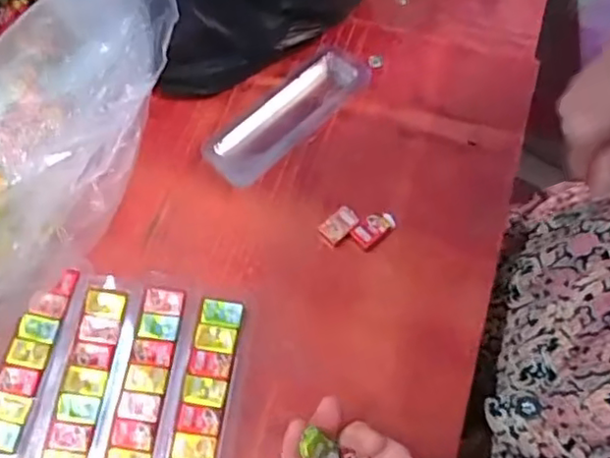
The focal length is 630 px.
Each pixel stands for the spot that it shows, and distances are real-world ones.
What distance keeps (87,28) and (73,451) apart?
0.862 ft

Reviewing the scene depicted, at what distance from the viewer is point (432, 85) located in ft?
1.618

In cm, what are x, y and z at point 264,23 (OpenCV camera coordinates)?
(-2.9, -14.4, 44.4)

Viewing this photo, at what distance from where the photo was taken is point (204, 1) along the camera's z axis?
427 mm

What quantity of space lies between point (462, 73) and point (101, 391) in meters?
0.350

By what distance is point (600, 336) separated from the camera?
39.8 centimetres

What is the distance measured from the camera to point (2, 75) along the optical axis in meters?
0.407

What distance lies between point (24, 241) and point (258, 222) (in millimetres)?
157

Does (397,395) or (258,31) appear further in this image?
(258,31)

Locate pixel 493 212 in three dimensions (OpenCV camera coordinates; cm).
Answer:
(12.8, -1.1, 44.3)

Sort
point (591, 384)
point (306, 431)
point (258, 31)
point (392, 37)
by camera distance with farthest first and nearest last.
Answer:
point (392, 37), point (258, 31), point (591, 384), point (306, 431)

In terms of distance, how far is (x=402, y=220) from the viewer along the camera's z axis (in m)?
0.448

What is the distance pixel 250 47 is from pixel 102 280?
0.197 metres

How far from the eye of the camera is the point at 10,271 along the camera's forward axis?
0.392 meters

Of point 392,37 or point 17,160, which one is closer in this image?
point 17,160

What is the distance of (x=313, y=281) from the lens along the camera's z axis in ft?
1.395

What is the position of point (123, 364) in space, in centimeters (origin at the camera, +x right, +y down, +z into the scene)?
(-11.5, 8.6, 39.1)

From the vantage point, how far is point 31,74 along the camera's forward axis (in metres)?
0.407

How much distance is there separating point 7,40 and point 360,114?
0.824 feet

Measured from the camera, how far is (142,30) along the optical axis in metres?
0.392

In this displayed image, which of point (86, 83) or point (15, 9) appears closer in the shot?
point (86, 83)

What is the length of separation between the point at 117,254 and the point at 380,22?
0.926 feet

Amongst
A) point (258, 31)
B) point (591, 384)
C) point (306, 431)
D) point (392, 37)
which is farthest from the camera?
point (392, 37)
